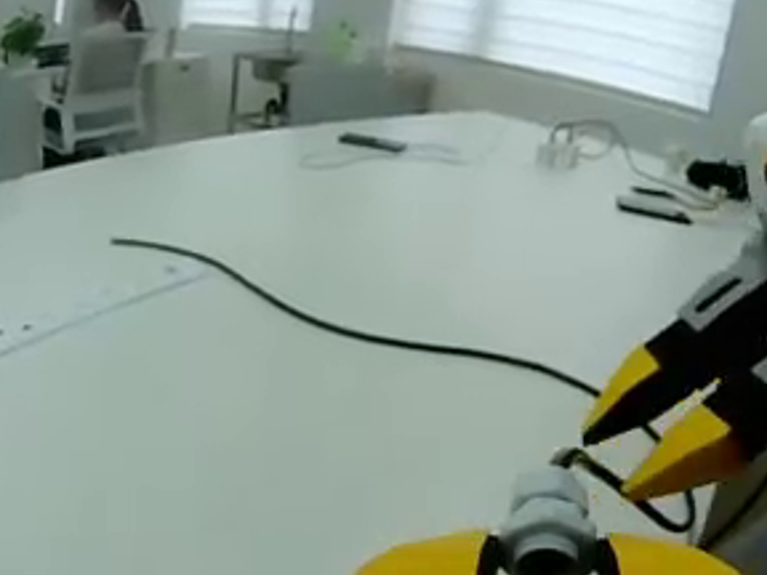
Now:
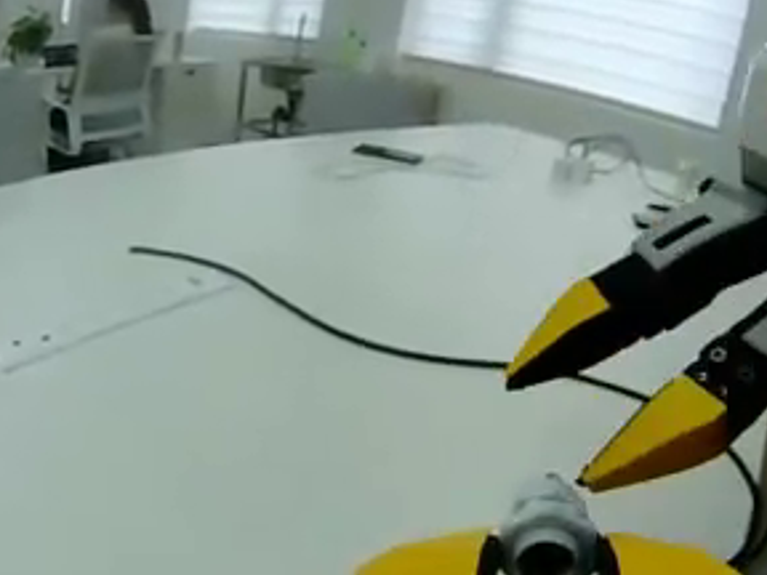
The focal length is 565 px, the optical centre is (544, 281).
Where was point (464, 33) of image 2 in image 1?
[453, 22]
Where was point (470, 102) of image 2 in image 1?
[460, 90]
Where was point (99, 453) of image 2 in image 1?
[81, 437]
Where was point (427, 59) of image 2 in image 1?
[417, 49]
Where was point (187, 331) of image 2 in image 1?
[168, 320]
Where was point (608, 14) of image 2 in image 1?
[596, 0]
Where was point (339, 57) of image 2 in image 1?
[330, 48]
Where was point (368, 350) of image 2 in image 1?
[345, 337]
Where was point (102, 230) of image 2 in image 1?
[90, 225]
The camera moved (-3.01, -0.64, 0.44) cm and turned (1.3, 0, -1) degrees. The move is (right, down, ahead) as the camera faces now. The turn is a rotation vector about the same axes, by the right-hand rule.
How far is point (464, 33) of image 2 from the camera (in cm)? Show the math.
Match in image 1: (453, 22)
Lens distortion: too large to triangulate
Depth ≈ 275.1 cm
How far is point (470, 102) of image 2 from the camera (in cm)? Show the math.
Match in image 1: (460, 90)
Lens distortion: too large to triangulate
Depth ≈ 281.2 cm
